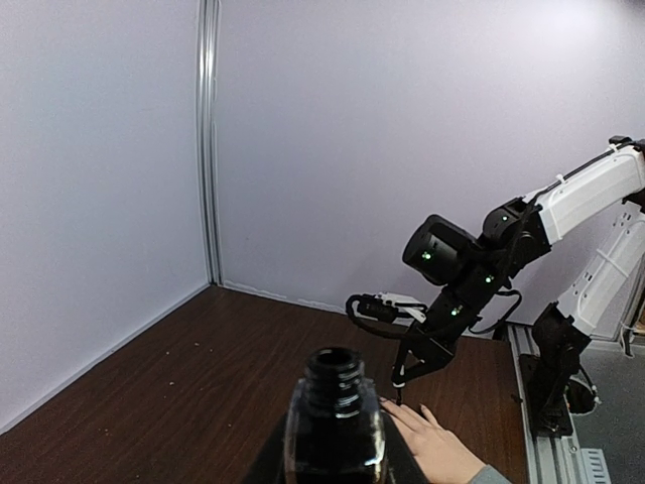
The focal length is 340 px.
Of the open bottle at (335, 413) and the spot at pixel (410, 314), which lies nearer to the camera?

That would be the open bottle at (335, 413).

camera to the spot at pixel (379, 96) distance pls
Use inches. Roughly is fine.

I'd estimate 24 in.

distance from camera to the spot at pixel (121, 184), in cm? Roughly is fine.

Approximately 56 cm.

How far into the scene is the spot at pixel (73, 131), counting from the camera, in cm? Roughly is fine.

Around 43 cm.

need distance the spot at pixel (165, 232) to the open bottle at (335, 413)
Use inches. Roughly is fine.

About 29 in, straight-line.

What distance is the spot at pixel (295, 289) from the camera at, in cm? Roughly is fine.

Approximately 83 cm.

